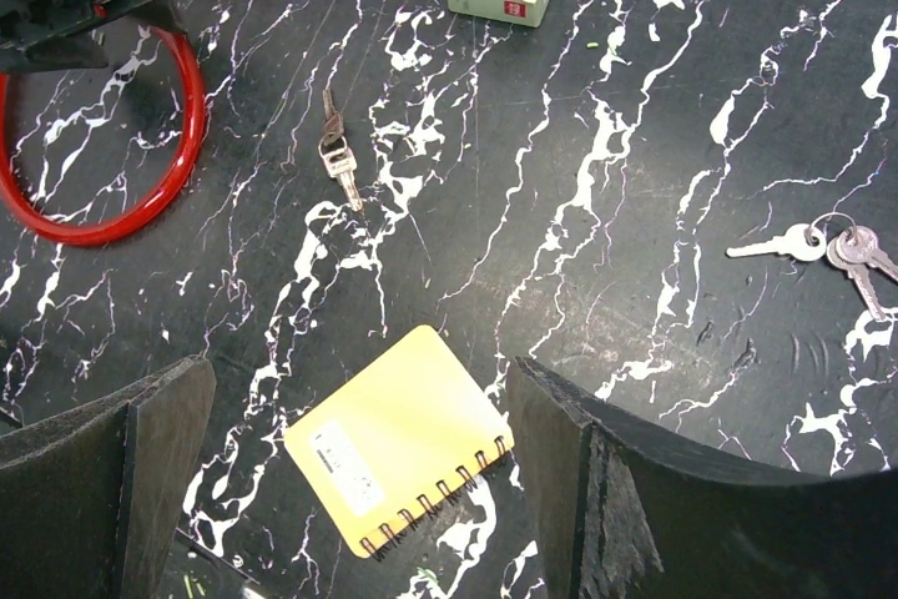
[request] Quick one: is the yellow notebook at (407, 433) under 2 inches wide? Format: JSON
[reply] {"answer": false}
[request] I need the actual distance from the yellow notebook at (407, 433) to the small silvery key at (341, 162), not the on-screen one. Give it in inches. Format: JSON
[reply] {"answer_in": 6.4}
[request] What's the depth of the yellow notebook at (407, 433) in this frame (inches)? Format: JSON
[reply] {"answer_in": 11.3}
